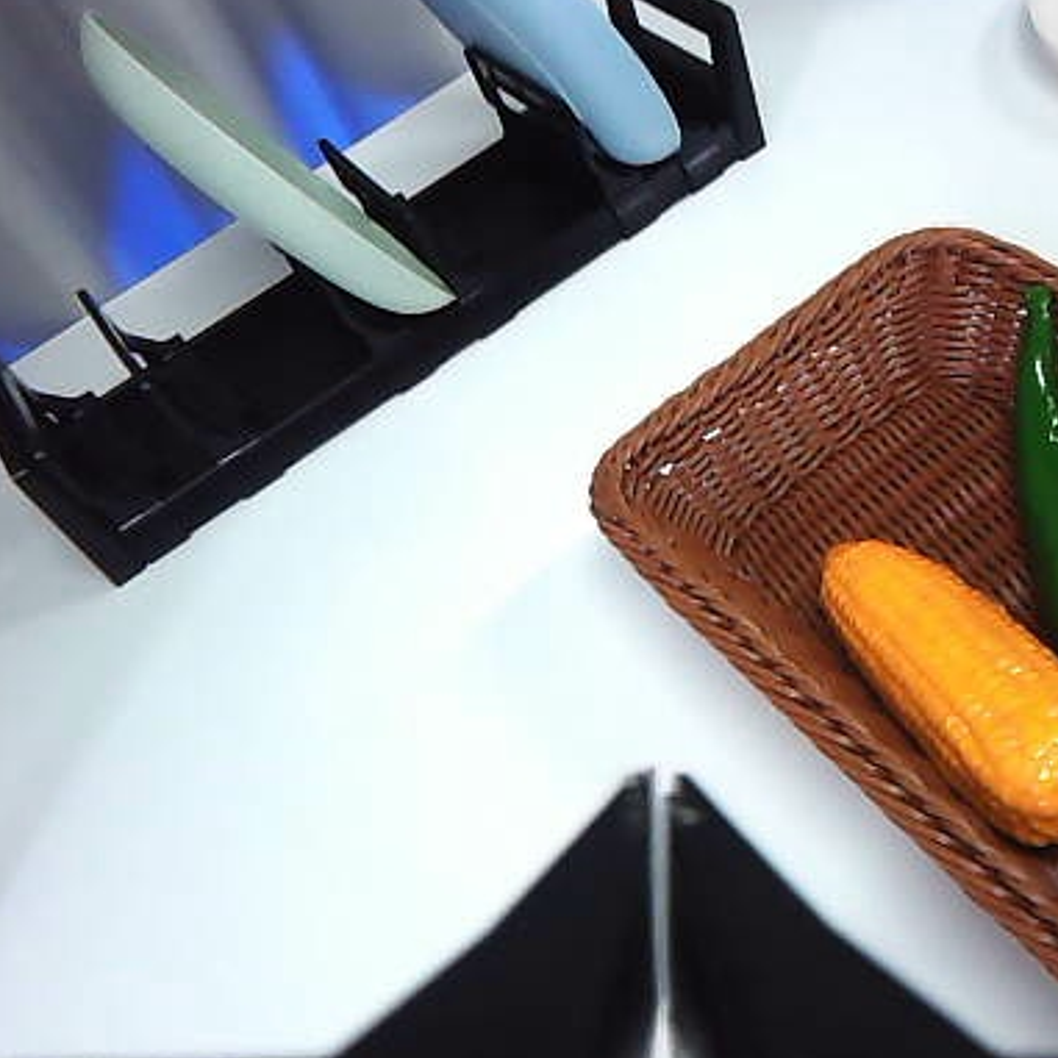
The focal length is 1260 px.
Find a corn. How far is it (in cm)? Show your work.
Position in the image: (1023, 734)
Opposite edges: (916, 737), (1028, 633)
Apparent size = sqrt((1028 - 916)^2 + (737 - 633)^2) = 153 px
Real size ≈ 4.8 cm
Depth = focal length * real size / apparent size = 1260 * 4.8 / 153 = 39.5 cm
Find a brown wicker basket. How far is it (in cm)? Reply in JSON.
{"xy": [856, 423], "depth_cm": 51.9}
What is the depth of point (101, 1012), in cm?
46.2
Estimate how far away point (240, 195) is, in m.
0.512
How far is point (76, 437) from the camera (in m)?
0.621
